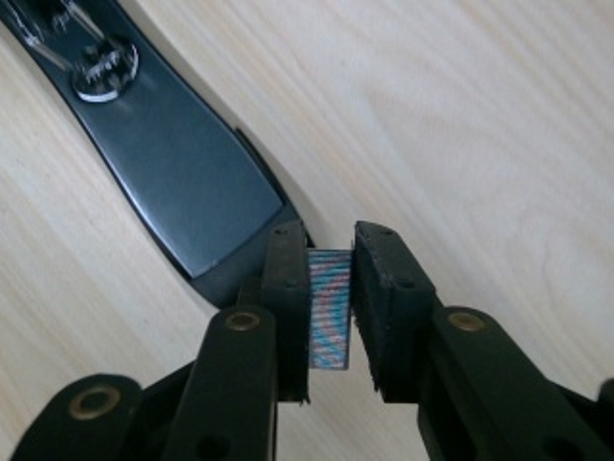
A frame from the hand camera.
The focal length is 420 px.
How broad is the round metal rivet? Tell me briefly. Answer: A grasp on the round metal rivet requires a jaw opening of about 1.1 in.
